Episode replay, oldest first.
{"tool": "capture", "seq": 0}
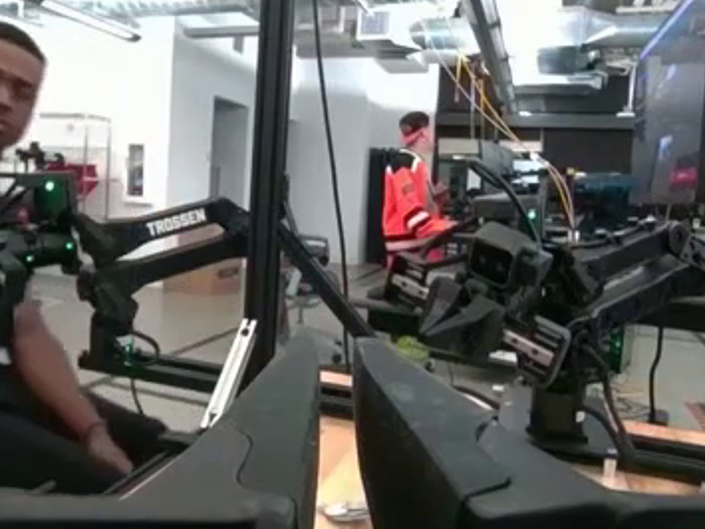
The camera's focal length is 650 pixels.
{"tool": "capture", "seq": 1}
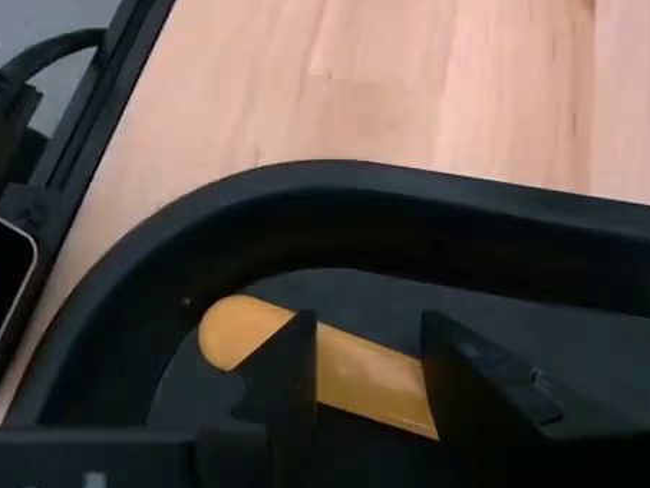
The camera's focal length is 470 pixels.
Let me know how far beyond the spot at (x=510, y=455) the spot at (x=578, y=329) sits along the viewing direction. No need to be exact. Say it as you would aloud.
Five centimetres.
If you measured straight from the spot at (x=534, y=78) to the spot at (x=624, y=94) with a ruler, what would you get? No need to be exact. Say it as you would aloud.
Three centimetres.
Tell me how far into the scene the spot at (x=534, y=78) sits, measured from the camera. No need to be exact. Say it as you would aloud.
Fifteen centimetres.
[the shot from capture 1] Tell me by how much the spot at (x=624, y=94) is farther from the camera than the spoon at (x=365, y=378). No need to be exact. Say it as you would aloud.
Four centimetres.
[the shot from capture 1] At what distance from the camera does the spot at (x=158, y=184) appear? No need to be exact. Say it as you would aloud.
Fourteen centimetres.
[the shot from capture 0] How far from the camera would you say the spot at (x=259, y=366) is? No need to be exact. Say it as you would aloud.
Eighty-two centimetres.
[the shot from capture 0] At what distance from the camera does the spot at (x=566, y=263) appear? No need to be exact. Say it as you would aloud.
Sixty-four centimetres.
